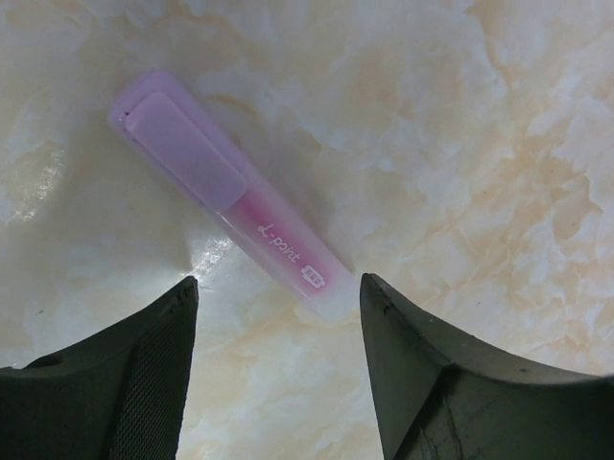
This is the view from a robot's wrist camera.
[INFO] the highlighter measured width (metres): 0.022
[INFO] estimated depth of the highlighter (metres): 0.117
